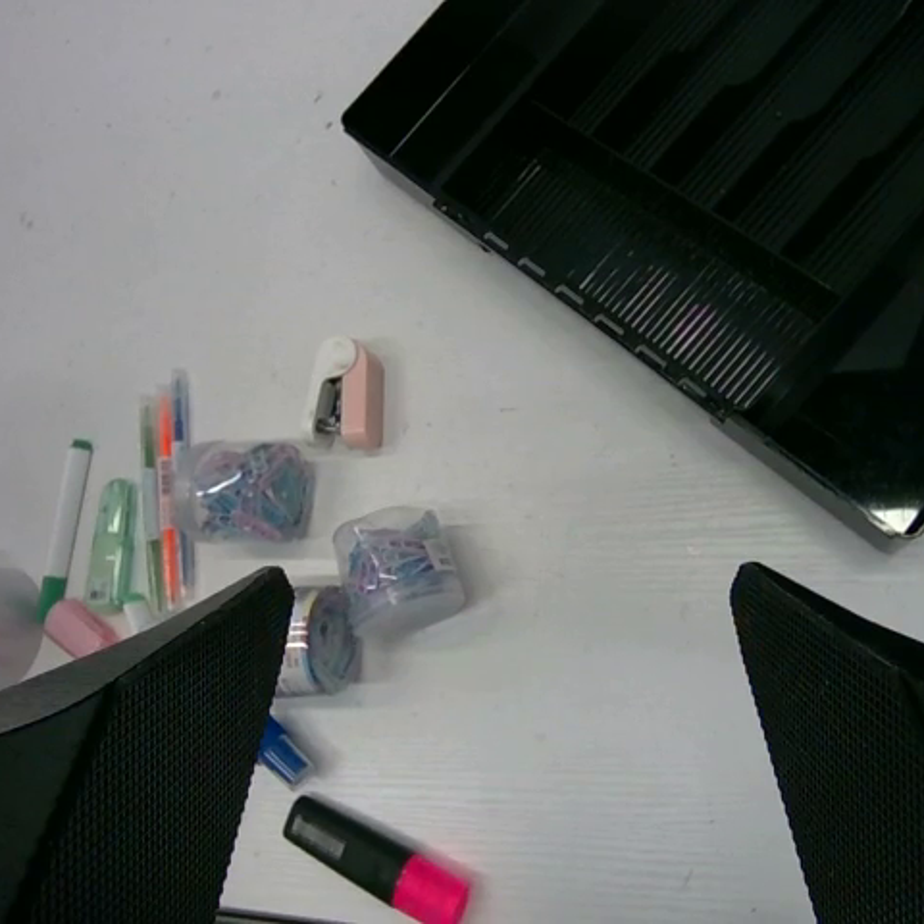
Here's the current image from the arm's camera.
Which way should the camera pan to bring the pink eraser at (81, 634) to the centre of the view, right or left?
left
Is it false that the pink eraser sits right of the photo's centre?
yes
